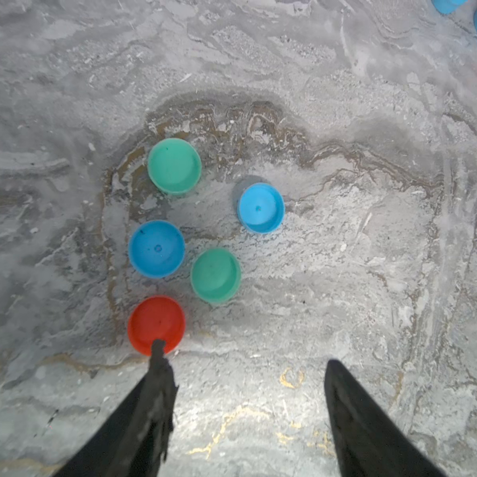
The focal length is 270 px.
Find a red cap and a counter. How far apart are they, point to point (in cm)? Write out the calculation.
Red cap: pixel (156, 324), depth: about 13.2 cm
Counter: pixel (410, 330), depth: about 17.8 cm
Gap in the image plane: about 15.5 cm
Depth gap = 17.8 - 13.2 = 4.6 cm
Total distance = sqrt(gap in the image plane^2 + depth gap^2) = sqrt(15.5^2 + 4.6^2) = 16.2 cm
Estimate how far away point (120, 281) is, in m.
0.132
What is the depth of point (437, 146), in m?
0.196
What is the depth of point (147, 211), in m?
0.138
